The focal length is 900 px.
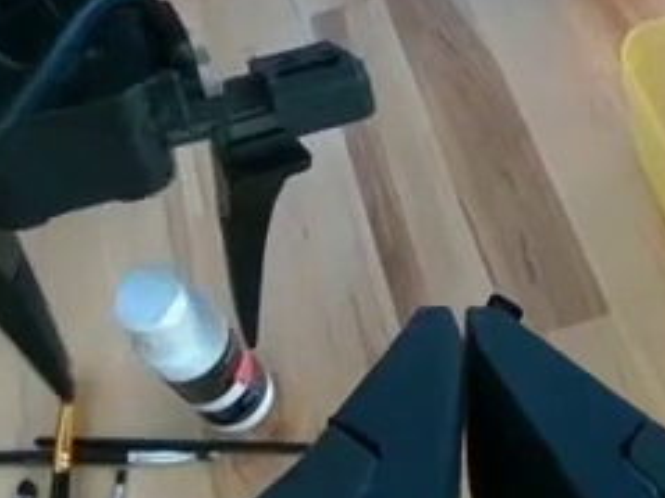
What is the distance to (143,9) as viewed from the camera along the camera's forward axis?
0.232 metres

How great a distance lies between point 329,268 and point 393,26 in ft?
0.501

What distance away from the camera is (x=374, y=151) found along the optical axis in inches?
17.84

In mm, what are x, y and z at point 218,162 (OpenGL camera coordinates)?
(-37, 28, -295)

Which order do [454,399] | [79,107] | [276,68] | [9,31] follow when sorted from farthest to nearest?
[276,68], [9,31], [79,107], [454,399]

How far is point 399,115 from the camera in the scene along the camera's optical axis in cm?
46.1

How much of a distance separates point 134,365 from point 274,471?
8.8 centimetres

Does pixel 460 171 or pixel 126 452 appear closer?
pixel 126 452

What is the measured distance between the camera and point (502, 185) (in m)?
0.426

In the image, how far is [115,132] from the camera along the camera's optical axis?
22.2cm

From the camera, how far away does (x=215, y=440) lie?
1.292 ft

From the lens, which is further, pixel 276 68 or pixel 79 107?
pixel 276 68

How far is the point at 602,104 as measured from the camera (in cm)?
43.4

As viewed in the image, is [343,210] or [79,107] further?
[343,210]

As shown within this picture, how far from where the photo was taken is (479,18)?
1.581 ft

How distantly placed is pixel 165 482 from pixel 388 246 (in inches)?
5.60

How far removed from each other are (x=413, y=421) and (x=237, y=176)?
0.221 metres

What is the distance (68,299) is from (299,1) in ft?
0.698

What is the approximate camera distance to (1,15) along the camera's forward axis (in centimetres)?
23.9

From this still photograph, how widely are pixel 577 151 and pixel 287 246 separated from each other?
14.6 centimetres

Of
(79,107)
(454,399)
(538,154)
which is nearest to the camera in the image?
(454,399)

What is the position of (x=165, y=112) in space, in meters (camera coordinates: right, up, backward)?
(-0.042, 0.035, -0.230)

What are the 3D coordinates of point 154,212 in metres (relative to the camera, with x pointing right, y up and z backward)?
(-0.090, 0.019, -0.467)
